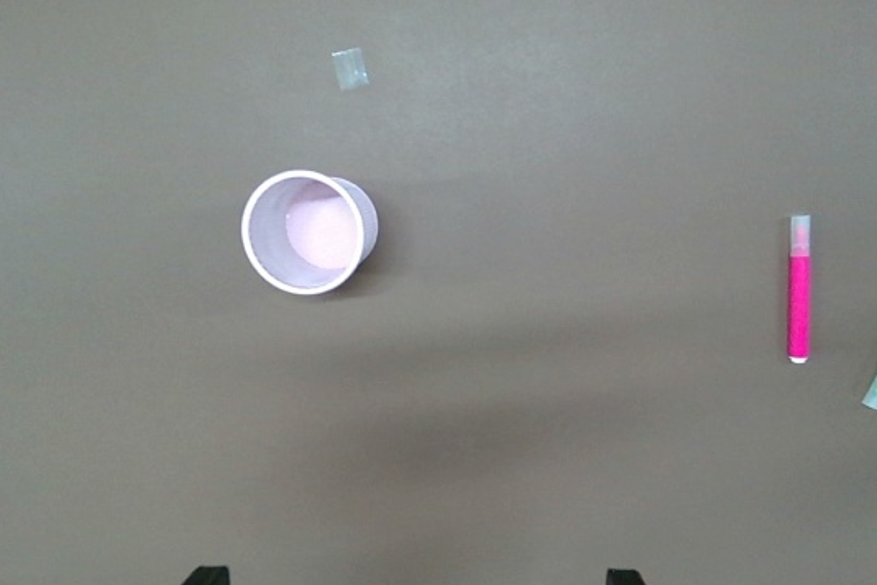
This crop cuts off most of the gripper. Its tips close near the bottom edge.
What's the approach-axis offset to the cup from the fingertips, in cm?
~40.0cm.
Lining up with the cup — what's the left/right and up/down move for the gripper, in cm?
11.9cm left, 13.0cm up.
